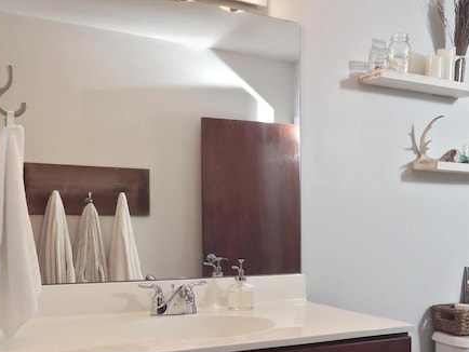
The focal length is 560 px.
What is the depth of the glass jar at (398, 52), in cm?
232.4
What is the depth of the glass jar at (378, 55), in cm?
227.9
